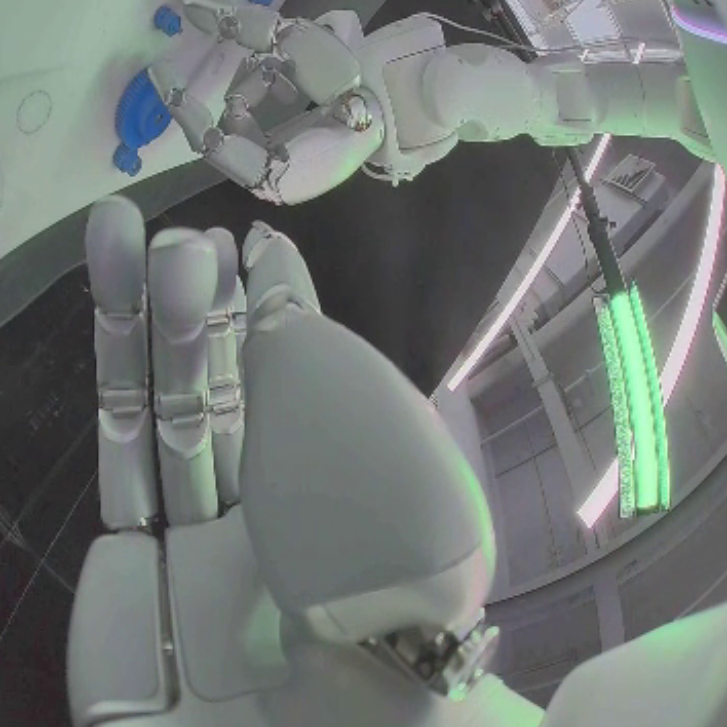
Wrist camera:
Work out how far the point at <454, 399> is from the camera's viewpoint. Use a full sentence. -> The image puts the point at <454, 399> at a depth of 2523 mm.
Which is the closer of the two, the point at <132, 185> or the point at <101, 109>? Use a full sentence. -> Between the point at <132, 185> and the point at <101, 109>, the one more in the foreground is the point at <101, 109>.
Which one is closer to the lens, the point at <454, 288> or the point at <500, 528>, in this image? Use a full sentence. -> Out of the point at <454, 288> and the point at <500, 528>, closest to the camera is the point at <454, 288>.
